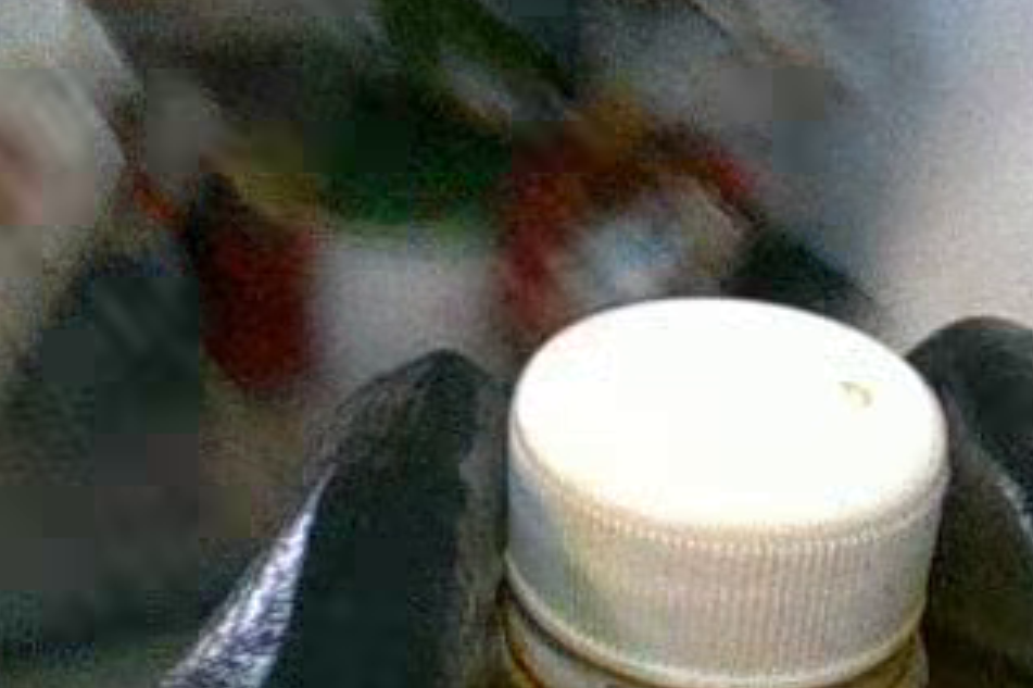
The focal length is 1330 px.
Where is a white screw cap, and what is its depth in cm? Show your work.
Location: (721, 477)
Opposite edges: (509, 498), (940, 498)
Apparent span = 940 - 509 = 431 px
True span: about 2.5 cm
Depth = focal length * true span / apparent span = 1330 * 2.5 / 431 = 7.7 cm
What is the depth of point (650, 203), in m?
0.547
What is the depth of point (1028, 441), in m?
0.075
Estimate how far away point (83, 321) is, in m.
0.444
